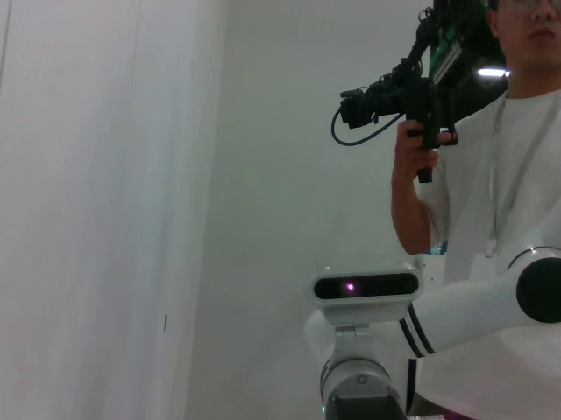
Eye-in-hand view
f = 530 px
**what is distance of the spot at (x=206, y=99) to the camera
Round it. Don't use digits.**
fifty-eight inches

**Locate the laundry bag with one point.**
no laundry bag visible

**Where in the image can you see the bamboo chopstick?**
no bamboo chopstick visible

**the man near (x=491, y=175) vs the spot at (x=392, y=241), which is further away**
the spot at (x=392, y=241)

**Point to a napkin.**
no napkin visible

